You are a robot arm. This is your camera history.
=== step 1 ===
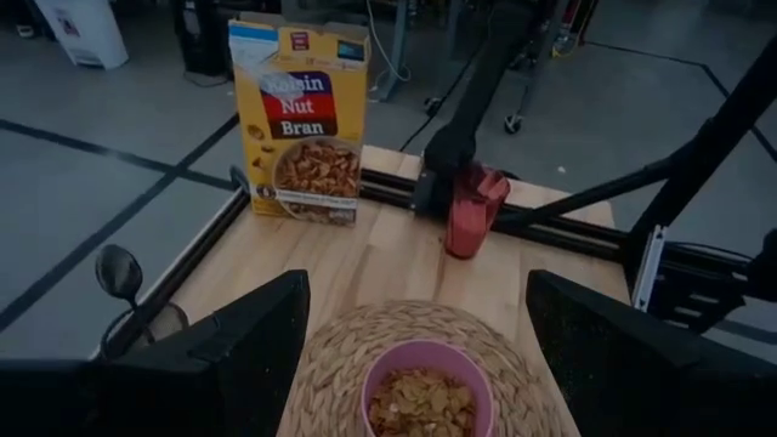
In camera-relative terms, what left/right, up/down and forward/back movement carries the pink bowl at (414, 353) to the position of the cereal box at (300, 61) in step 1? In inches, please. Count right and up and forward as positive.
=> (-6.4, +15.9, +2.6)
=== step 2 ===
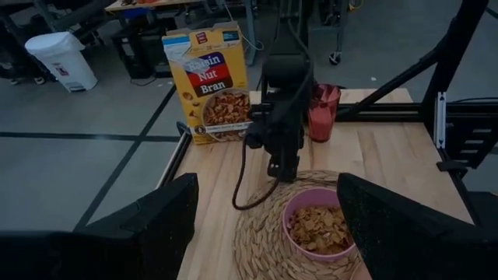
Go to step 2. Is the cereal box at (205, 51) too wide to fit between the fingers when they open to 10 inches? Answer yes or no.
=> no
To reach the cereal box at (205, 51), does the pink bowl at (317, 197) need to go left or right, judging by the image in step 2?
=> left
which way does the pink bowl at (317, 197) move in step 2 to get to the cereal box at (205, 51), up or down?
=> up
